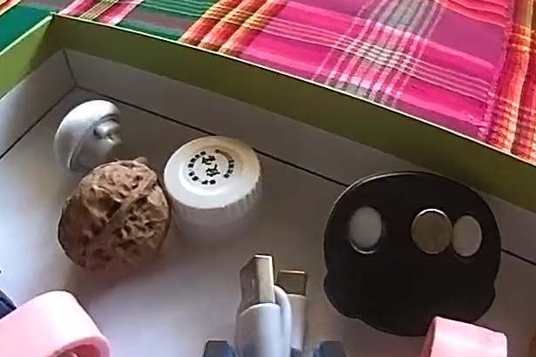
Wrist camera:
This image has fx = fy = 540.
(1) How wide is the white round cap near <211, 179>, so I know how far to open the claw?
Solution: ~2.6 centimeters
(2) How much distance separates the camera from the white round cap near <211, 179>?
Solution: ~14.3 centimeters
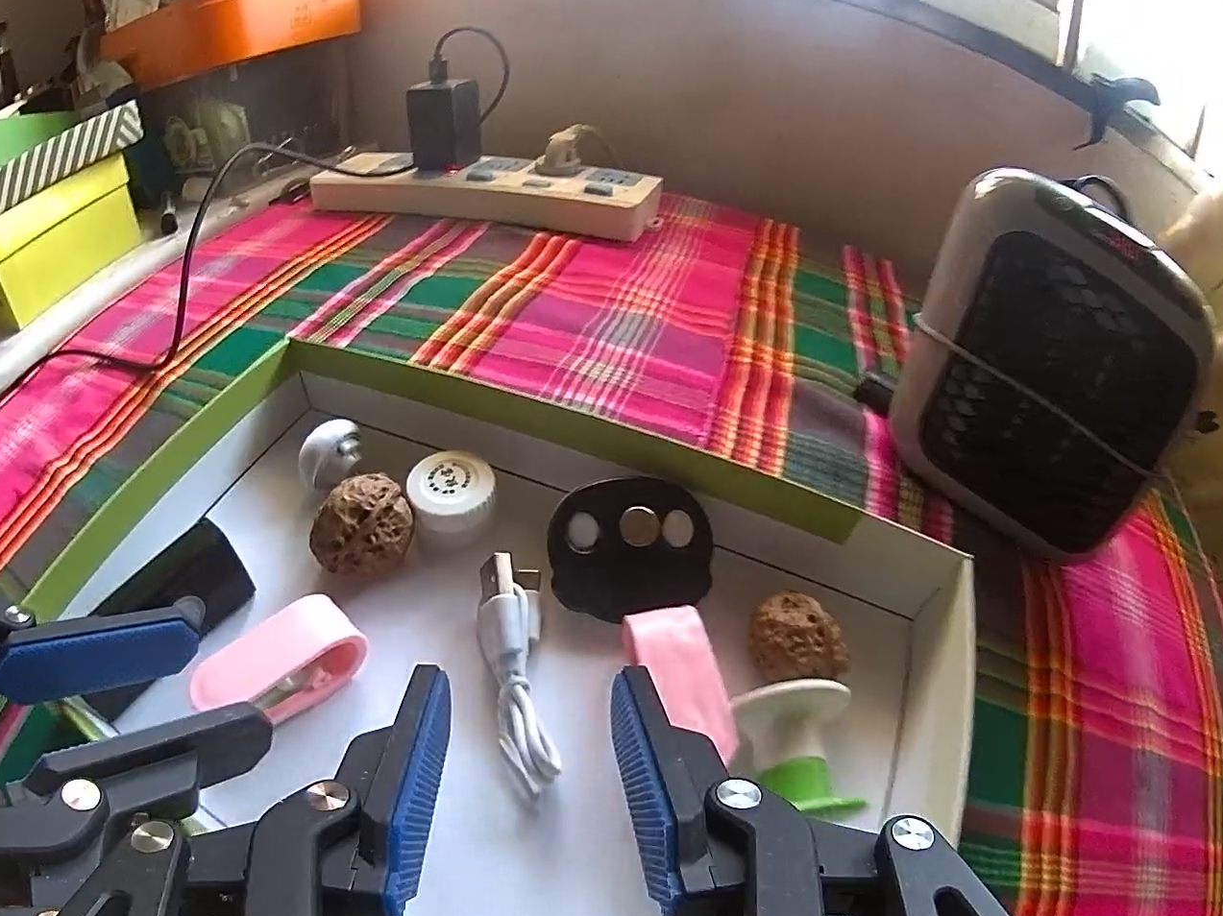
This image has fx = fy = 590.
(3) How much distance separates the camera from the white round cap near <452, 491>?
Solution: ~17.2 centimeters
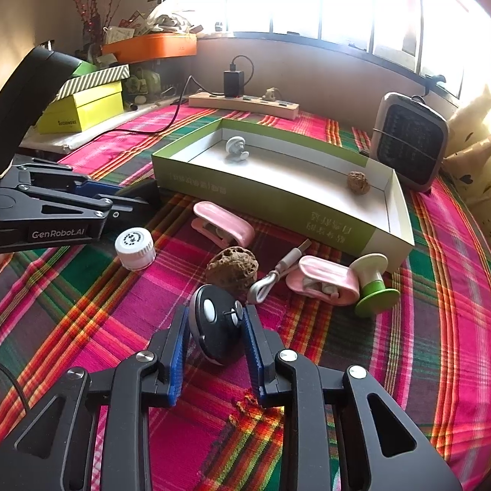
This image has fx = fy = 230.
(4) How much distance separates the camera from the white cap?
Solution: ~15.2 centimeters
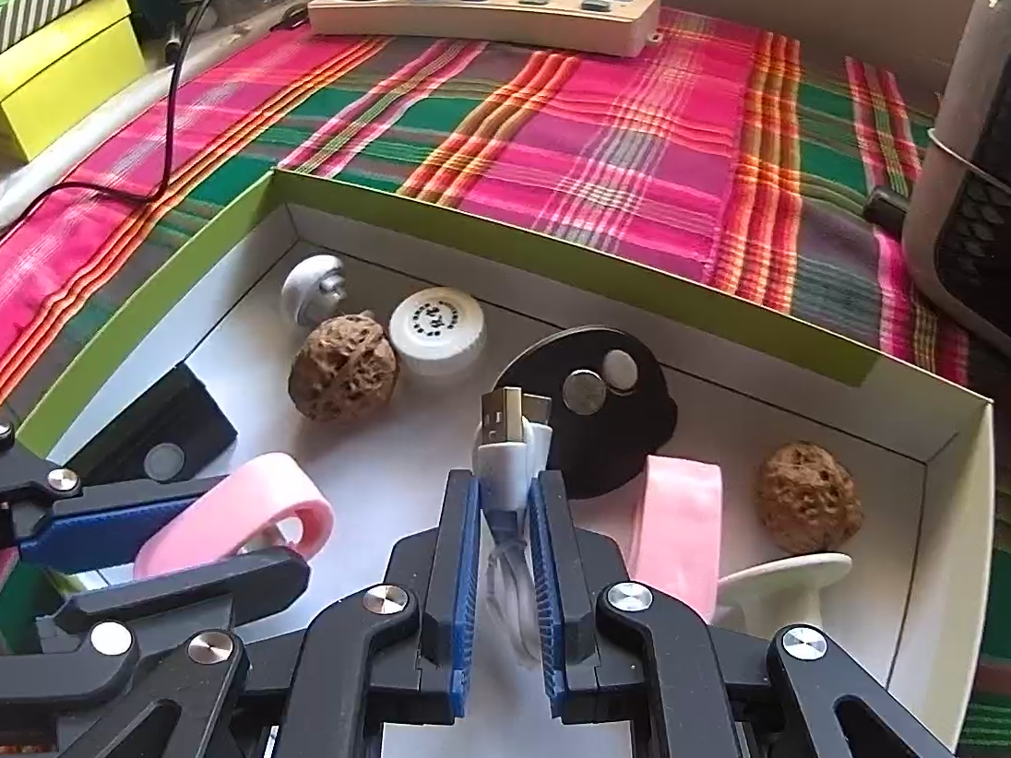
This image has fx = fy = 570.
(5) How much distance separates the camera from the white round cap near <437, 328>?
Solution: ~15.5 centimeters
